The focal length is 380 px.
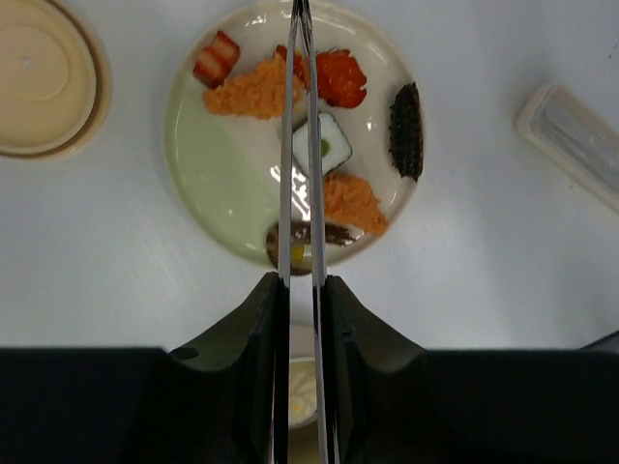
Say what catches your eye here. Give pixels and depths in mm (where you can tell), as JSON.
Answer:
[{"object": "lid", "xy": [44, 77], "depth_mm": 254}, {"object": "white roll slice", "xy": [324, 145]}, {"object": "cream plate", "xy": [198, 169], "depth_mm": 291}]

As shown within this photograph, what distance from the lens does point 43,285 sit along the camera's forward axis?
29.4 centimetres

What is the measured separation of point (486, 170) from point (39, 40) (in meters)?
0.364

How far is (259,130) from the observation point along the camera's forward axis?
0.962 ft

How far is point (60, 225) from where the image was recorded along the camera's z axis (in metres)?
0.287

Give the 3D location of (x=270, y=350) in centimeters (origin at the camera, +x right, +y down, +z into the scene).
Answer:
(-1.0, 2.8, 9.0)

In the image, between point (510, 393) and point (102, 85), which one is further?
point (102, 85)

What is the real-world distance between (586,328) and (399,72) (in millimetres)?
352

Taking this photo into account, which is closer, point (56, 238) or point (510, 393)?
point (510, 393)

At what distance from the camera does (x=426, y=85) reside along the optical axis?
1.044 ft

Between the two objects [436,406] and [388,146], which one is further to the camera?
[388,146]

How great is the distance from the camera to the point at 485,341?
391 mm

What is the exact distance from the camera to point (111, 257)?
0.982 feet

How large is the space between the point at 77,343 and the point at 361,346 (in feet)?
1.034

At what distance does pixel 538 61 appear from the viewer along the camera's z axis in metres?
0.333

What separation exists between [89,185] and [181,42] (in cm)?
12.8

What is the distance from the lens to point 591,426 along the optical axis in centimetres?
3.0

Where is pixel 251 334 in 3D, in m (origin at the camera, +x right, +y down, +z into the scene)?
(-0.013, 0.023, 0.086)
